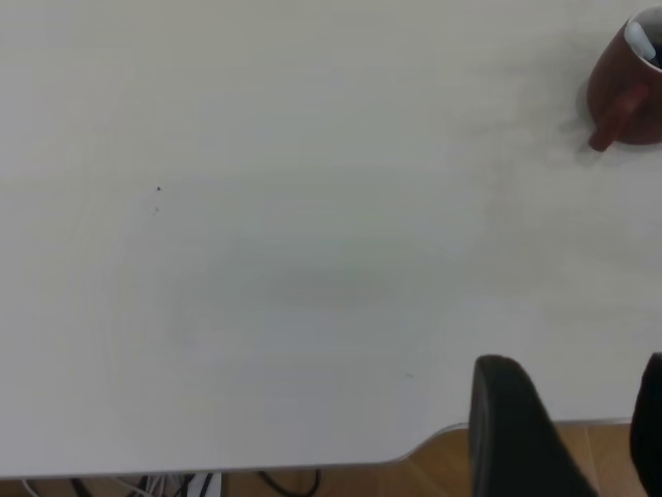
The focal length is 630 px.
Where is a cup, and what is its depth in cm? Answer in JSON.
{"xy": [625, 93], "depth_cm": 51.2}
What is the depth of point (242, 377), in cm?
48.1
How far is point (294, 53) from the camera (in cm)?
61.5
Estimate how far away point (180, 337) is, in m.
0.495
